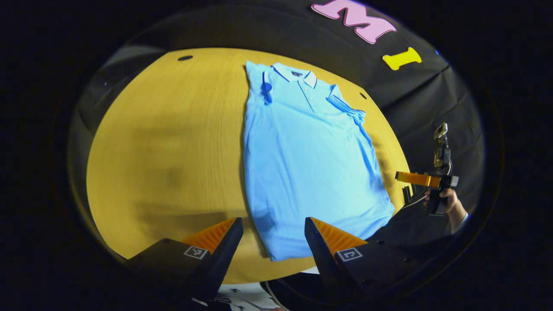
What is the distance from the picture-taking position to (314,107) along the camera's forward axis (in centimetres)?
31.6

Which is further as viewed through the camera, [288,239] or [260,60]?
[260,60]

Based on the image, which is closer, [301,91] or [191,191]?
[191,191]

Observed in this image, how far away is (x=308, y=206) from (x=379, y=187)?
248mm

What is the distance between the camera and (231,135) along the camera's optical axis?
0.214 m

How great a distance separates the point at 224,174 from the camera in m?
0.184

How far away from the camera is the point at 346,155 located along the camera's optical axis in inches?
11.36

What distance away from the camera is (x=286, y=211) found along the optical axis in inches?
7.32

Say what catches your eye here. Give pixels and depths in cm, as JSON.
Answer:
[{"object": "light blue polo shirt", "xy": [302, 155], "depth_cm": 24.0}, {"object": "wooden table", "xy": [172, 142], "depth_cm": 17.2}]

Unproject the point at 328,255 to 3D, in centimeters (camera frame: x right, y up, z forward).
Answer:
(3.5, -7.6, 6.5)

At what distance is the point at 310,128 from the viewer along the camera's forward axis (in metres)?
0.280

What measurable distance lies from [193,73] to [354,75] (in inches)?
28.66

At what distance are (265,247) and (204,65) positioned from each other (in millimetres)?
497

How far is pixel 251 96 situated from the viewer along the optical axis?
0.859 feet

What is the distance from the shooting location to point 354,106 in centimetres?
45.8

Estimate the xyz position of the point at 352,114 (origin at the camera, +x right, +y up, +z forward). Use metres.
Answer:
(0.235, 0.145, 0.368)

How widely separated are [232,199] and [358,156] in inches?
11.94

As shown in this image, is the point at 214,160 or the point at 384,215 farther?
the point at 384,215
